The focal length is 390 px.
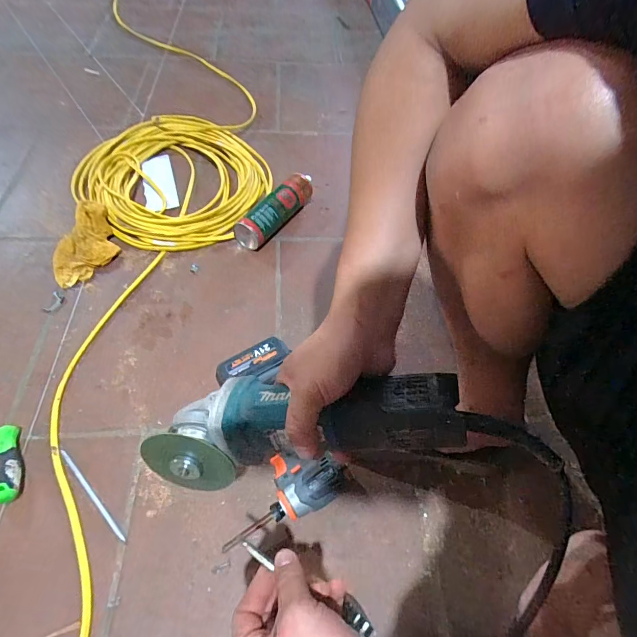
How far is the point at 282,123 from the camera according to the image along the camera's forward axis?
1036mm

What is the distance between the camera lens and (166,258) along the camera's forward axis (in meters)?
0.779

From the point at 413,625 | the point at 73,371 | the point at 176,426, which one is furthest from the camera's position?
the point at 73,371

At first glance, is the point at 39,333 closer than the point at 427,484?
No

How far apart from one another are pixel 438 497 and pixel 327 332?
1.214 ft

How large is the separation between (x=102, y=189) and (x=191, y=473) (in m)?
0.711

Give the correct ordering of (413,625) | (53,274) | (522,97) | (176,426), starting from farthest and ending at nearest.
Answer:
(53,274)
(413,625)
(176,426)
(522,97)

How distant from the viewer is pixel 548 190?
0.226 metres

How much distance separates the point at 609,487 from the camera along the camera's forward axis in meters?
0.317

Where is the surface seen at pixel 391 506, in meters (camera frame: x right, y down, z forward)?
(0.103, 0.263, 0.553)

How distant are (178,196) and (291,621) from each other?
81.3 centimetres

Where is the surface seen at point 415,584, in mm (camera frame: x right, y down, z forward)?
(123, 339, 505)

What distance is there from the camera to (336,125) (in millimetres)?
1058

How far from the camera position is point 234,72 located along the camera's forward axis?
1.187m

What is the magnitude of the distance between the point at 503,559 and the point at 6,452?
69.0 cm

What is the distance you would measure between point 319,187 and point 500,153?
700 millimetres

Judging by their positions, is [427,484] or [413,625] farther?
[427,484]

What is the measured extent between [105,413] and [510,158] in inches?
24.66

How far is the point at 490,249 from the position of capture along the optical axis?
10.78 inches

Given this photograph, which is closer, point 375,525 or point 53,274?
point 375,525

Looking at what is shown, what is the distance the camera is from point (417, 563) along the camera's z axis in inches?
20.32

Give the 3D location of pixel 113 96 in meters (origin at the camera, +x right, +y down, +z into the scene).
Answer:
(-0.582, -0.628, 1.100)

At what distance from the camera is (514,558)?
0.515m
